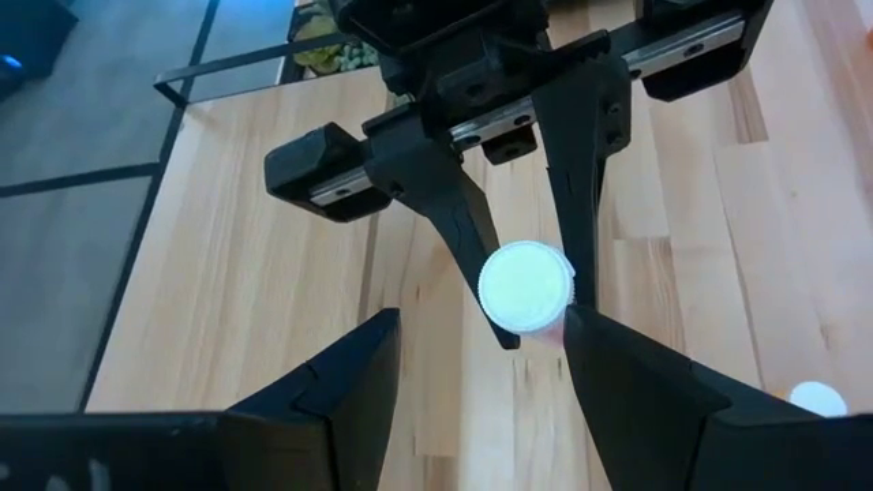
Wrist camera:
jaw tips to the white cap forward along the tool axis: 1.8 centimeters
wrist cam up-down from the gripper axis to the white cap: 0.3 centimeters up
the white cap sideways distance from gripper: 1.4 centimeters to the right
